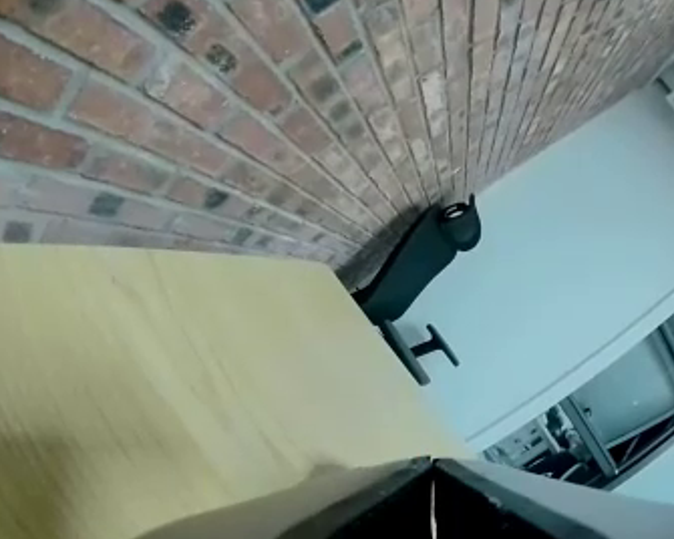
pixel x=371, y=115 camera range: 52.7 cm
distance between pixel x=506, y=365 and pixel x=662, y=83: 200.1 cm
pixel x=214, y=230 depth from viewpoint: 57.7 cm
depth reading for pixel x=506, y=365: 129.9 cm
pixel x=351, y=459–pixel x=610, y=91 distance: 172.4 cm
